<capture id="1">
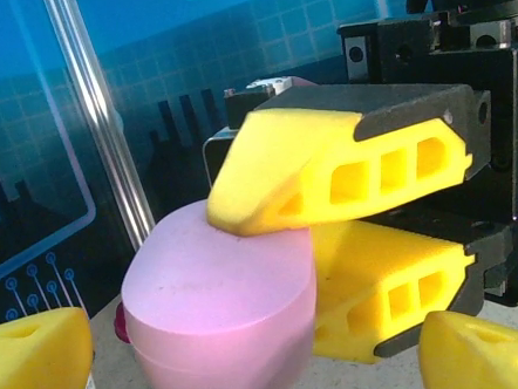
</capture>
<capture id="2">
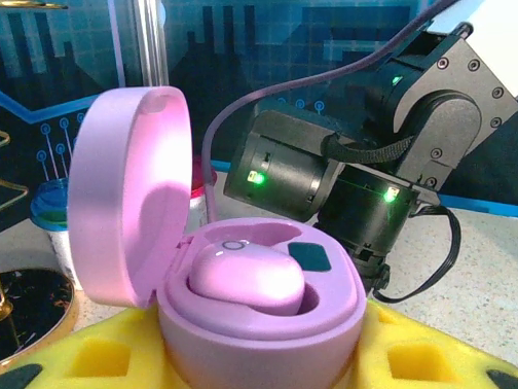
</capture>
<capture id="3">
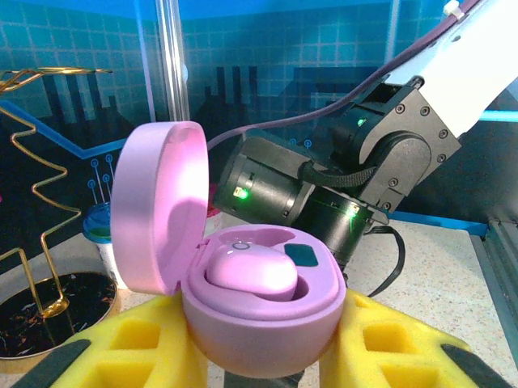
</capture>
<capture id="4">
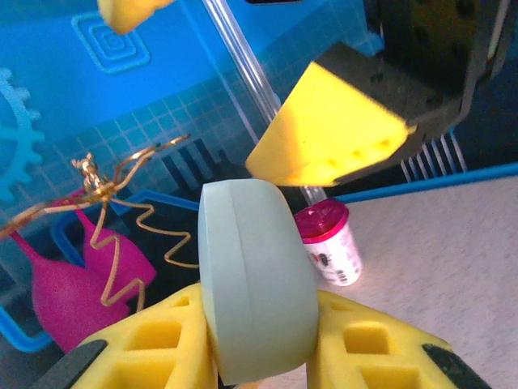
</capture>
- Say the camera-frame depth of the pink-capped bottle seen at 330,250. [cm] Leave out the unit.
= 44.0
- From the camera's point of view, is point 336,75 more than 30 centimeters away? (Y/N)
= N
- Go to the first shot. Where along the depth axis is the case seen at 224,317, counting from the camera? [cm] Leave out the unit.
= 8.1
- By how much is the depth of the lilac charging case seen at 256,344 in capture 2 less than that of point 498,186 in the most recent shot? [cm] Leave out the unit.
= 42.8
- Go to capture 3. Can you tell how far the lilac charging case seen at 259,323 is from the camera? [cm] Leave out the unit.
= 5.9
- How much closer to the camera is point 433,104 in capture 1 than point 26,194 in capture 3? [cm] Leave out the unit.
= 41.5
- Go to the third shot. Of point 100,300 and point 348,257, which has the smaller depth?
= point 348,257
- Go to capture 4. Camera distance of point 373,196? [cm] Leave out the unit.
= 74.1
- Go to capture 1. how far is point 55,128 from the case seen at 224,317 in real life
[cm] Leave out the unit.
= 73.4
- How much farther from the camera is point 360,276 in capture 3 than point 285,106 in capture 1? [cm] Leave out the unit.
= 35.7
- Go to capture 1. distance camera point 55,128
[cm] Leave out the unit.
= 72.7
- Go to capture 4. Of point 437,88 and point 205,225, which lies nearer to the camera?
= point 205,225
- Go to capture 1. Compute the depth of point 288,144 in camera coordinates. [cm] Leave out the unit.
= 10.7
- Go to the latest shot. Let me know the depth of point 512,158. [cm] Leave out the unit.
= 54.4
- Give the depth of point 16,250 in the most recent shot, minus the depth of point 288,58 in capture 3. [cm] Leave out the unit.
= -22.6
